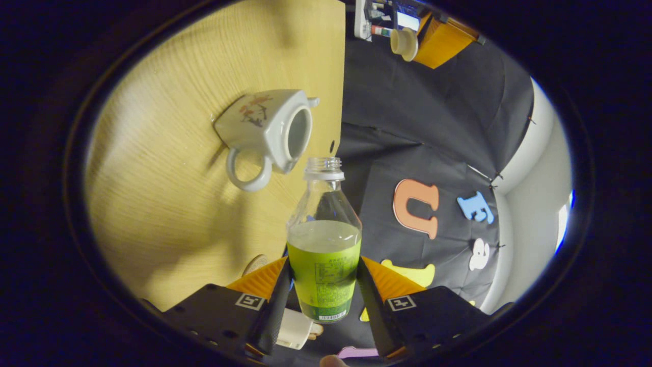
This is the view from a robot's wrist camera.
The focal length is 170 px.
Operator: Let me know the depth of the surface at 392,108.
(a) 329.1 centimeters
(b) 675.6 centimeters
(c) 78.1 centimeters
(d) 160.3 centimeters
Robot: (c)
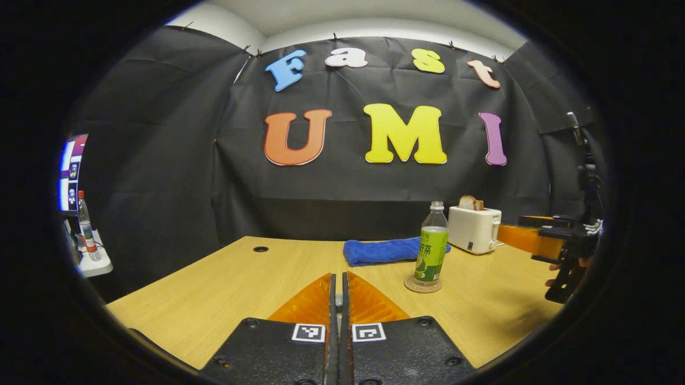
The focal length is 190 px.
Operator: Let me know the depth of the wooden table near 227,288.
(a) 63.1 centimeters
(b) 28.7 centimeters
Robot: (b)
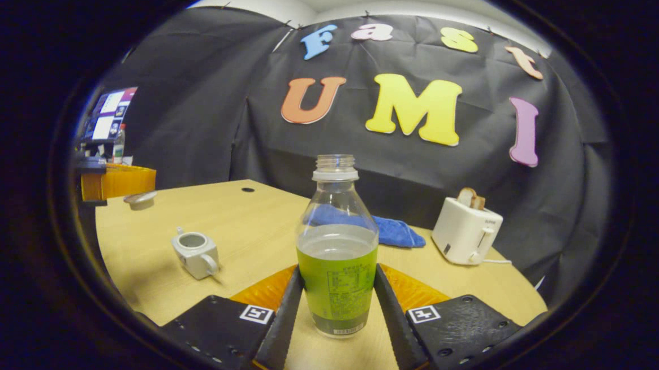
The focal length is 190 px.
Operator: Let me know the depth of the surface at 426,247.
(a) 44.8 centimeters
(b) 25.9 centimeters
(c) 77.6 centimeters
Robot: (a)
